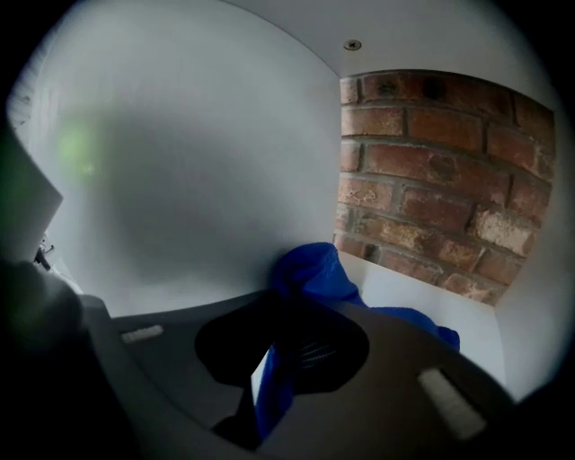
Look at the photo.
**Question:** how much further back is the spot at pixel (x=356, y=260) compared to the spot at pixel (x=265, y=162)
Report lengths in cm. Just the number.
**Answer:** 9.0

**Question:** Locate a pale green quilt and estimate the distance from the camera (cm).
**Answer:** not visible

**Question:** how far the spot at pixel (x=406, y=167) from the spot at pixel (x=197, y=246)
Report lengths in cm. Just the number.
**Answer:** 26.4

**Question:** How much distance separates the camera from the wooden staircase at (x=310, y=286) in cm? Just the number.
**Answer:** not in this picture

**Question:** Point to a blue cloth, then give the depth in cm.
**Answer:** (x=309, y=269), 10.8cm

